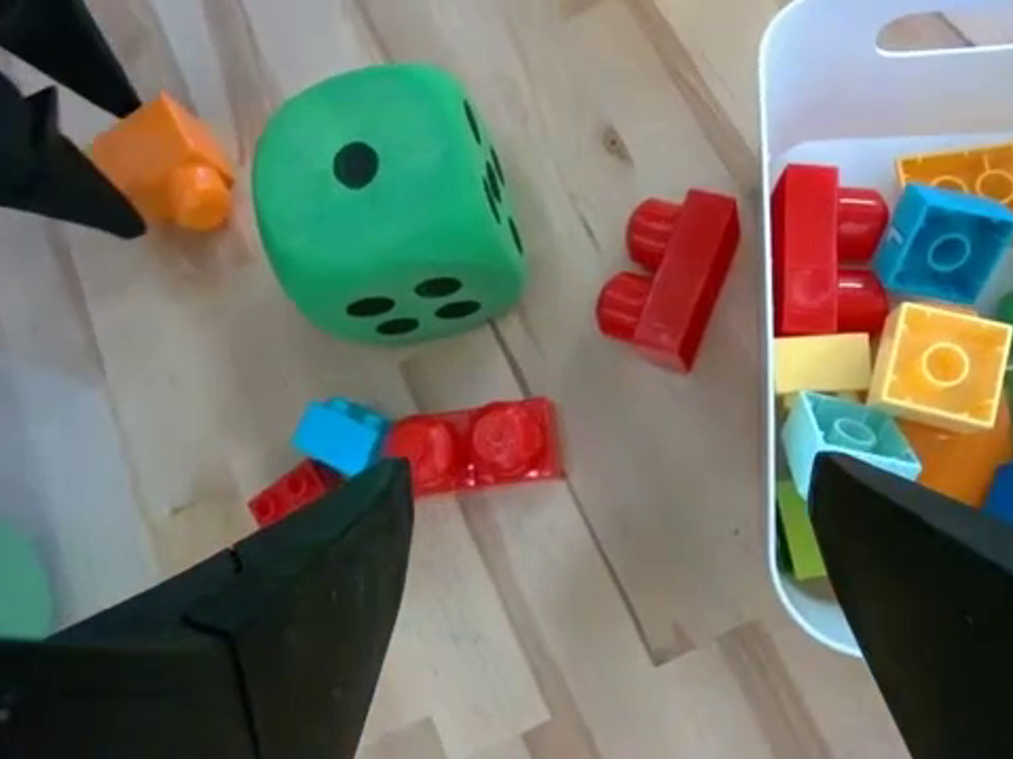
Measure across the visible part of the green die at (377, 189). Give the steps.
Physical span ≈ 10.2 cm
Endpoints: (347, 70), (417, 340)
Span in the image = √((417 - 347)² + (340 - 70)²) = 279 px
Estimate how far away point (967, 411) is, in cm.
20.3
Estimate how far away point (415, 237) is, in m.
0.22
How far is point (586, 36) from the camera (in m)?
0.31
